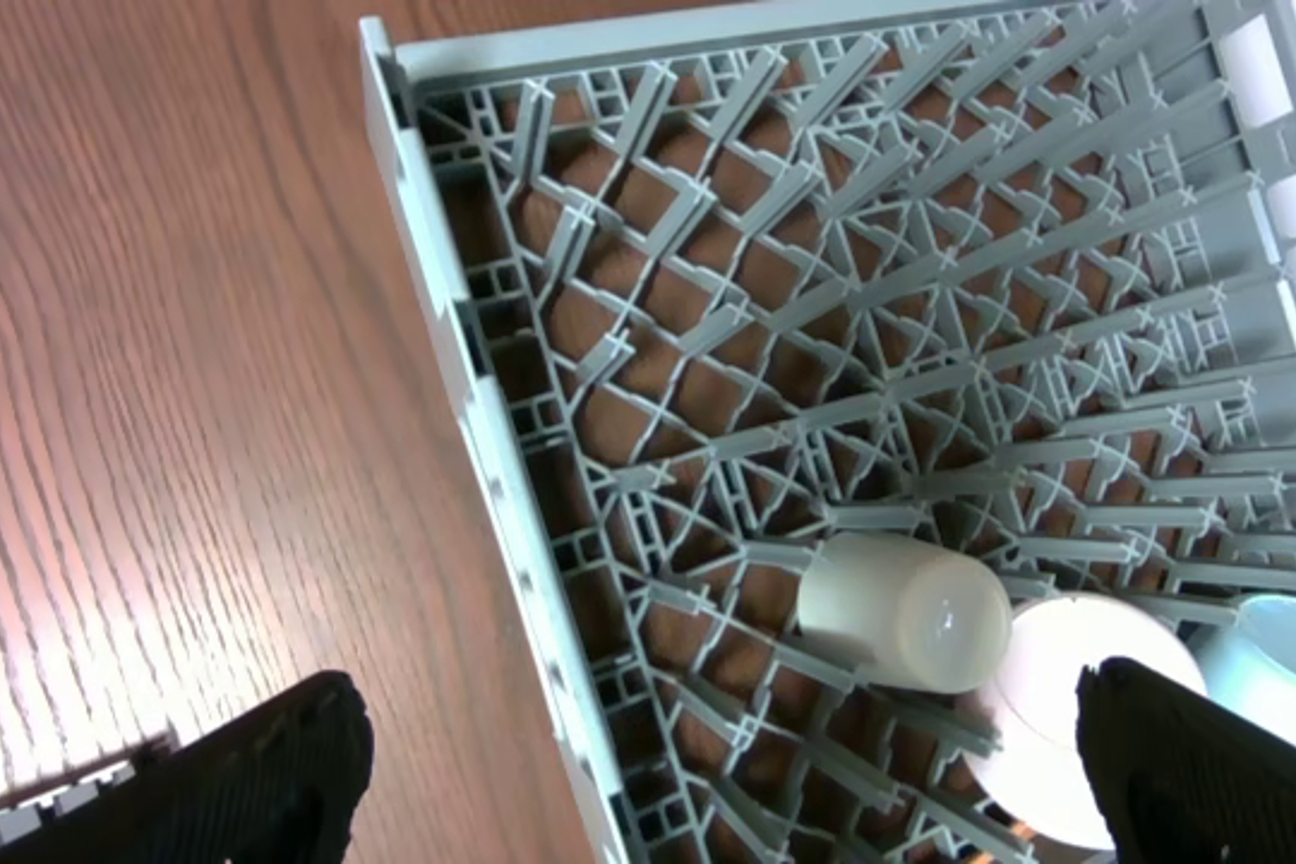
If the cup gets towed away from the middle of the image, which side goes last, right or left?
Left.
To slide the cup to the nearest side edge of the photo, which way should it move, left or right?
Right.
